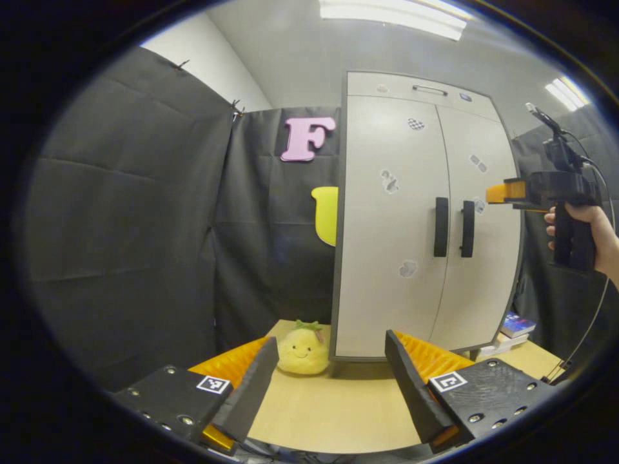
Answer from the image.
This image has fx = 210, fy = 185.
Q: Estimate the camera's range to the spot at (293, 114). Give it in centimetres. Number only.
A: 103.6
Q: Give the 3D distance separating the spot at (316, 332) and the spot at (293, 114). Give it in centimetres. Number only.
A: 124.5
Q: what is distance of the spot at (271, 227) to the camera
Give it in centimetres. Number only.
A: 98.2
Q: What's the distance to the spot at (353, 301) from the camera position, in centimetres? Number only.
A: 47.4
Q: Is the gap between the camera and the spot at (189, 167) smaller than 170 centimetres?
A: yes
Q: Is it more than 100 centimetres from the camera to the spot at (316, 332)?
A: no
